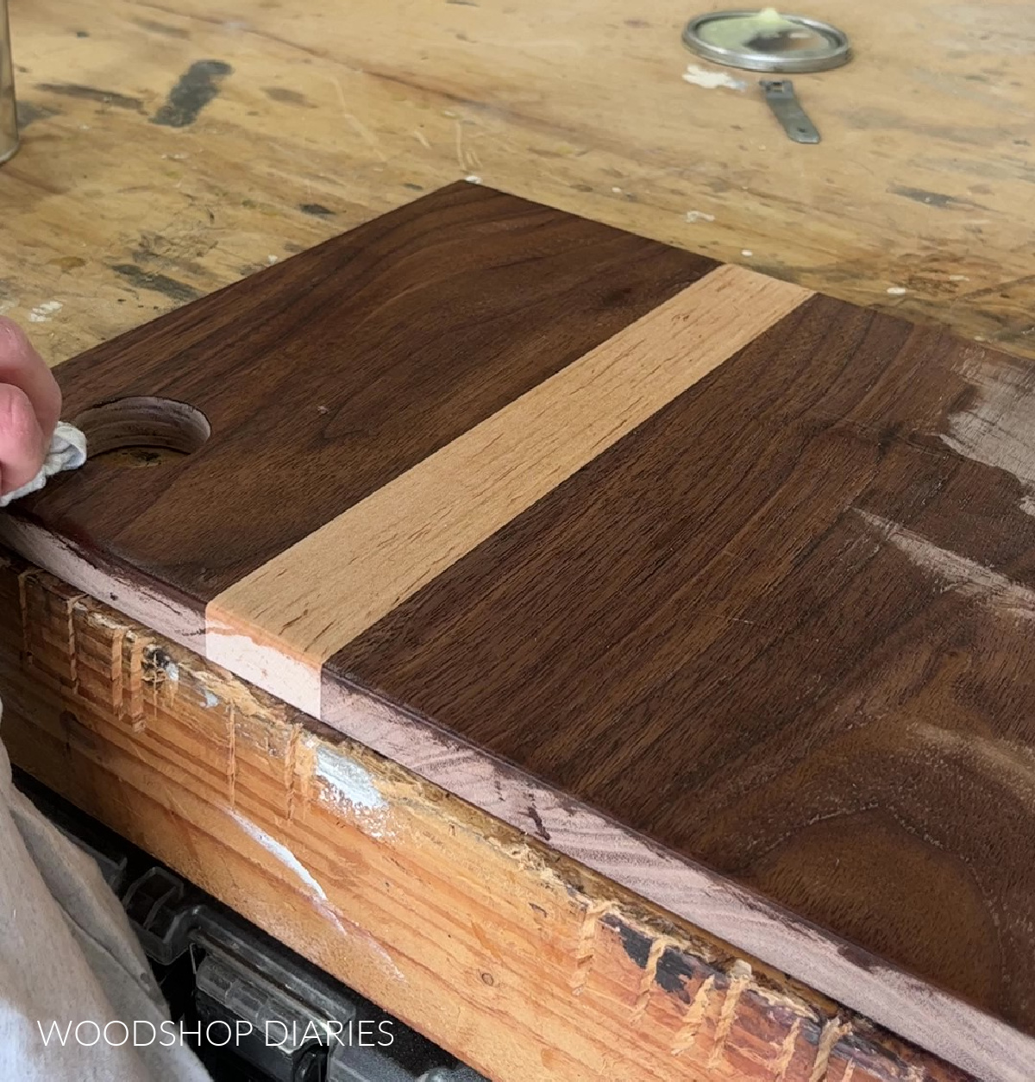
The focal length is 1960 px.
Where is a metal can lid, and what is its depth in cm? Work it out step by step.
Pixel: (767, 40)
Opposite edges: (682, 34), (849, 49)
Span in the image = sqrt((849 - 682)**2 + (49 - 34)**2) = 168 px
Physical span ~ 8.9 cm
Depth = focal length * physical span / span in the image = 1960 * 8.9 / 168 = 103.8 cm
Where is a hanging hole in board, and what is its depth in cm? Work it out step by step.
Pixel: (141, 430)
Opposite edges: (77, 427), (211, 430)
Span in the image = sqrt((211 - 77)**2 + (430 - 427)**2) = 134 px
Physical span ~ 4.2 cm
Depth = focal length * physical span / span in the image = 1960 * 4.2 / 134 = 61.4 cm
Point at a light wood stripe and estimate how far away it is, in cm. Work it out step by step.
Pixel: (478, 487)
Opposite edges: (222, 664), (772, 279)
Span in the image = sqrt((772 - 222)**2 + (664 - 279)**2) = 671 px
Physical span ~ 19.8 cm
Depth = focal length * physical span / span in the image = 1960 * 19.8 / 671 = 57.8 cm
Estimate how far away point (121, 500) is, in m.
0.565
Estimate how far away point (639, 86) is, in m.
0.980
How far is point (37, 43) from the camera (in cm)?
96.7
